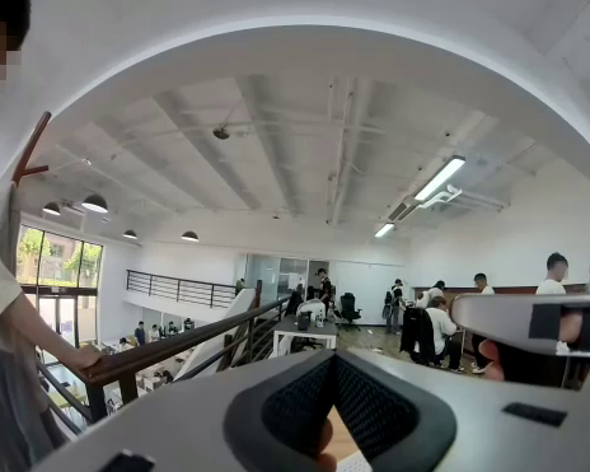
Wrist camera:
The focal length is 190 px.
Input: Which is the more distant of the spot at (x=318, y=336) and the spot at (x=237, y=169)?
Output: The spot at (x=237, y=169).
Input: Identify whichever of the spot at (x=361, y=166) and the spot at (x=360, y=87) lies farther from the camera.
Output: The spot at (x=361, y=166).
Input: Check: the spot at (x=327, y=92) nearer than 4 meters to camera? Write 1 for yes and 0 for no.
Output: 1
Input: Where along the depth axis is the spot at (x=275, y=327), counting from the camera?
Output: 2.24 meters.
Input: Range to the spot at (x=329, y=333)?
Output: 2.08 meters.
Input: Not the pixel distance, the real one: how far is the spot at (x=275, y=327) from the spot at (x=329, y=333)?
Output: 0.69 meters.
